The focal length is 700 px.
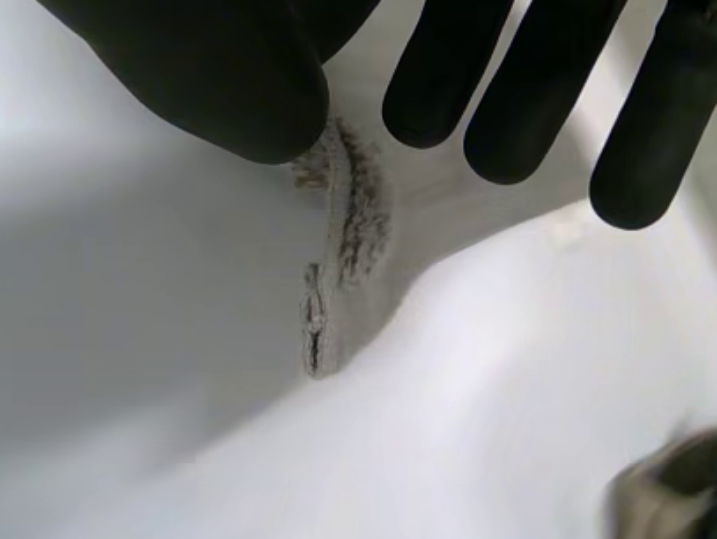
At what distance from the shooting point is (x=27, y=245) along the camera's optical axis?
0.206 metres

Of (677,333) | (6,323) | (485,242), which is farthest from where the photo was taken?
(677,333)

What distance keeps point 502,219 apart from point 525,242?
0.065ft

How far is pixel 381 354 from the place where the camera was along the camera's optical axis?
0.896ft

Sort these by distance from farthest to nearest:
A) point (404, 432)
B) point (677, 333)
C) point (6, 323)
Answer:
point (677, 333)
point (404, 432)
point (6, 323)

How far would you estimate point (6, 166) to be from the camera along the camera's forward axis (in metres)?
0.208

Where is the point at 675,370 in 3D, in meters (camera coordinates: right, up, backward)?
(0.209, -0.067, -0.449)

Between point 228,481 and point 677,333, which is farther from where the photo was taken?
point 677,333

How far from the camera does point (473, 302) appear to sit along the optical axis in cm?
32.1

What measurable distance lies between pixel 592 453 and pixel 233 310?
20.5 centimetres

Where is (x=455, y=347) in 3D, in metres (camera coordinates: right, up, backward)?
(0.042, -0.033, -0.302)

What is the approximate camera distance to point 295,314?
25.3 cm

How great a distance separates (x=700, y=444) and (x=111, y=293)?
0.334m

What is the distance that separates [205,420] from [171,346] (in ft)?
0.083

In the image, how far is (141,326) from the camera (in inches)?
8.65

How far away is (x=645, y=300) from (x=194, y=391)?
33.5 centimetres

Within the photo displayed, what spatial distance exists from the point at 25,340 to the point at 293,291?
89mm

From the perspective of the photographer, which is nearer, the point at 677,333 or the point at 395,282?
the point at 395,282

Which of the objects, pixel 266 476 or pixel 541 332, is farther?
pixel 541 332

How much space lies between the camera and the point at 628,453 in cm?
36.8

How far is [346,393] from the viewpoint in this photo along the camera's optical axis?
0.847 feet

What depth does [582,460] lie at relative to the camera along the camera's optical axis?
13.29 inches

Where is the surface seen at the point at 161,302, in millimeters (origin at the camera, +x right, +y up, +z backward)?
(-61, -10, -225)
